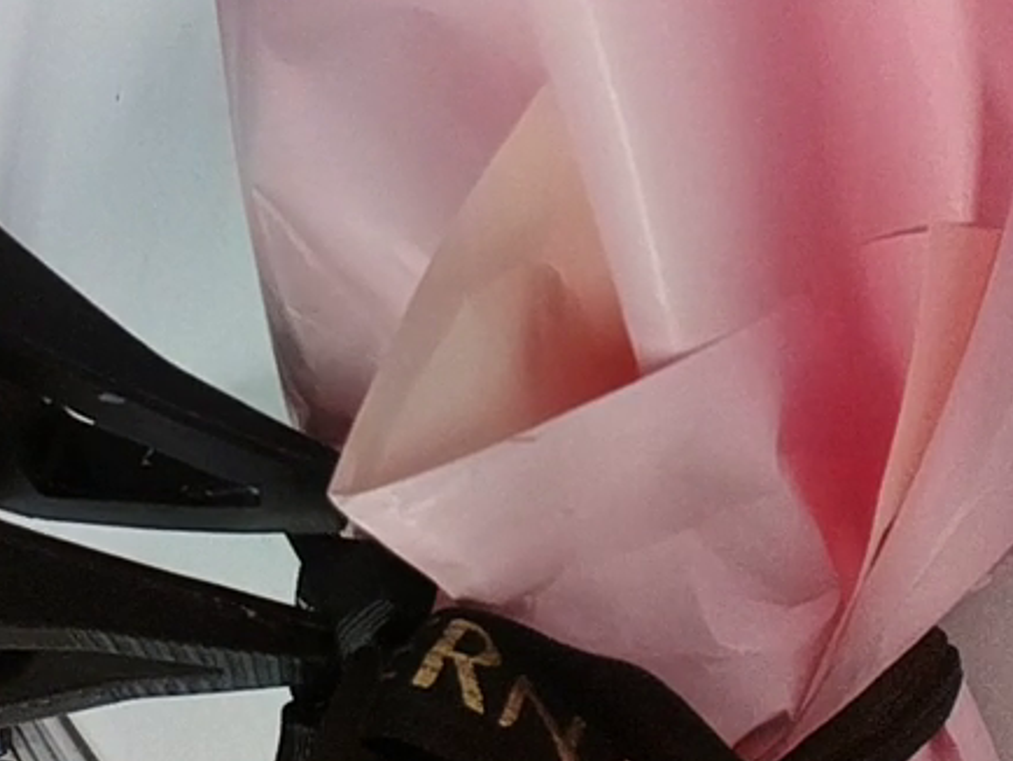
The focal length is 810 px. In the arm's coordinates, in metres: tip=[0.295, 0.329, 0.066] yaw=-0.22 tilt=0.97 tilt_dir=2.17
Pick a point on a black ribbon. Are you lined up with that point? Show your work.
Black ribbon: pixel (460, 722)
Where the gripper would land, going straight down: (678, 573)
Offset right in the image ≈ 0.020 m (measured in the arm's xy plane; from this camera angle, the point appears left of the landing spot)
Offset up in the image ≈ 0.005 m (measured in the arm's xy plane; from this camera angle, the point appears below the landing spot)
Image right, in the arm's axes = (cos(yaw), sin(yaw)) = (cos(-0.22), sin(-0.22)) = (0.976, -0.218)
Image up, in the arm's axes = (-sin(yaw), cos(yaw)) = (0.218, 0.976)
Move = offset right * image right + offset up * image up = 0.020 * (0.976, -0.218) + 0.005 * (0.218, 0.976) = (0.021, 0.001) m
New position = tip + move = (0.295, 0.329) + (0.021, 0.001) = (0.316, 0.330) m
Distance to move = sqrt(0.021^2 + 0.001^2) = 0.021 m
Lined up (within 0.02 m)? 0.021 >= 0.02, so no
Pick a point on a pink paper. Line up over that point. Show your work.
Pink paper: pixel (715, 355)
Where the gripper would land, going straight down: (678, 573)
Offset right in the image ≈ 0.037 m
Offset up in the image ≈ 0.040 m
Image right, in the arm's axes = (cos(yaw), sin(yaw)) = (cos(-0.22), sin(-0.22)) = (0.976, -0.218)
Image up, in the arm's axes = (-sin(yaw), cos(yaw)) = (0.218, 0.976)
Move = offset right * image right + offset up * image up = 0.037 * (0.976, -0.218) + 0.040 * (0.218, 0.976) = (0.045, 0.031) m
New position = tip + move = (0.295, 0.329) + (0.045, 0.031) = (0.340, 0.360) m
Distance to move = sqrt(0.045^2 + 0.031^2) = 0.055 m
Lined up before moving (within 0.02 m)? 0.055 >= 0.02, so no
